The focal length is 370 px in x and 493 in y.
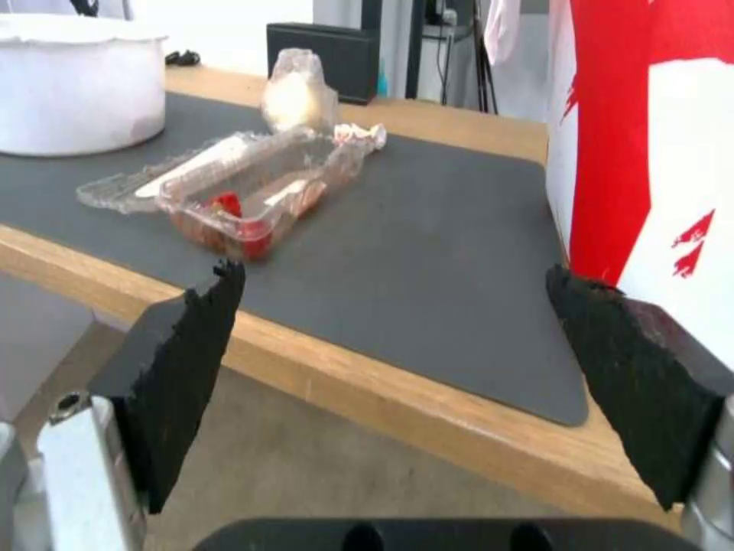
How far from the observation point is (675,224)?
0.17 m

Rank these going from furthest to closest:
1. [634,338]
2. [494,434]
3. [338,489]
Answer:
[338,489]
[494,434]
[634,338]

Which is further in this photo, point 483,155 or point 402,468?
point 402,468

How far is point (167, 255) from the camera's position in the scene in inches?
11.36

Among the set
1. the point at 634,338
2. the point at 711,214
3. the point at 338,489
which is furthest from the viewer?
the point at 338,489

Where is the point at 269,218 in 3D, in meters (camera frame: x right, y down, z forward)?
(-0.075, -0.033, 0.284)

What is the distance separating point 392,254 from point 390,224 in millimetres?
44

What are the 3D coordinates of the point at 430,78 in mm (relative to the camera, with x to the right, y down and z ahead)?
(307, -734, 1834)

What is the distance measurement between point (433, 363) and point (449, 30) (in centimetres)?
185.3

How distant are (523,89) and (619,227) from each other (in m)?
3.05

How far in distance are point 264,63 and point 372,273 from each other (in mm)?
765

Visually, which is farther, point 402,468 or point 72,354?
point 72,354

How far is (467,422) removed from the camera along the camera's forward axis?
8.12 inches

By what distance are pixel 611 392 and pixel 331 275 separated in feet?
0.69

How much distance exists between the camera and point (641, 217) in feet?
0.59

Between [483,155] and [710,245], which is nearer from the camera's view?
[710,245]

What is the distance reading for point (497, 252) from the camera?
0.34 meters

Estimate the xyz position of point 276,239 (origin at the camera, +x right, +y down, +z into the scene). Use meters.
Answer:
(-0.076, -0.023, 0.309)

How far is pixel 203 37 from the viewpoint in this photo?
0.93m

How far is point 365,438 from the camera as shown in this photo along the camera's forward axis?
1151 mm

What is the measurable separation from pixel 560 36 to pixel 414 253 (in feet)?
0.51

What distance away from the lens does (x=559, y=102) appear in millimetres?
253

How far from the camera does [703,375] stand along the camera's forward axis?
0.246 feet
